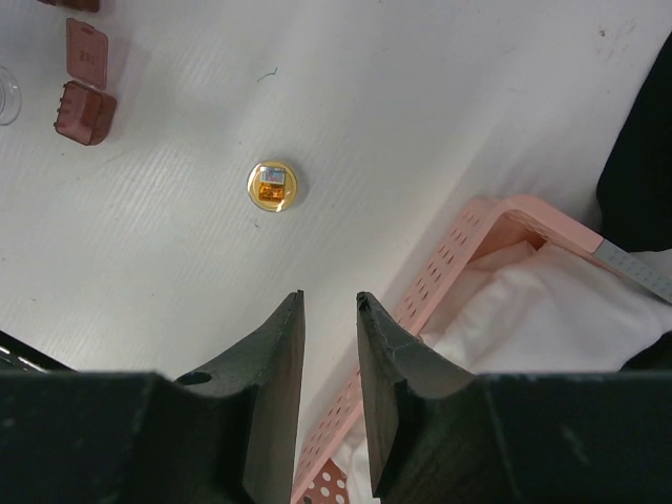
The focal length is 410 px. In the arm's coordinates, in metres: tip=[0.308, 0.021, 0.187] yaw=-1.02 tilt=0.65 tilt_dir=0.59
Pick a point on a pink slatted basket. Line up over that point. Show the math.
Pink slatted basket: pixel (488, 225)
Where the gripper would land: (337, 220)
Error right in the image ≈ 0.089 m
Error up in the image ≈ 0.011 m
Image right, in the arm's axes = (cos(yaw), sin(yaw)) = (cos(-1.02), sin(-1.02)) = (0.523, -0.852)
Image up, in the arm's axes = (-sin(yaw), cos(yaw)) = (0.852, 0.523)
Move = error right × image right + error up × image up = 0.089 × (0.523, -0.852) + 0.011 × (0.852, 0.523) = (0.056, -0.070) m
Goal = tip + move = (0.308, 0.021) + (0.056, -0.070) = (0.364, -0.049) m
Length of the move = √(0.056² + (-0.070)²) = 0.090 m
Lined up before the move (within 0.02 m)? 0.090 ≥ 0.02, so no
